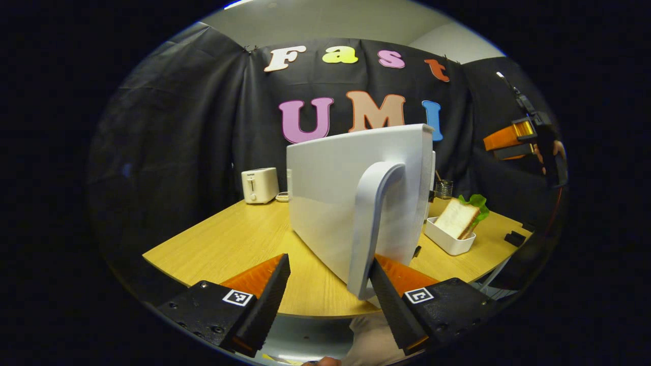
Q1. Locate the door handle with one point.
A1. (374, 223)

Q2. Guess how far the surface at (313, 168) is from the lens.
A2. It's about 0.247 m away.

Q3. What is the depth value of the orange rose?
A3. I can't spot any orange rose.

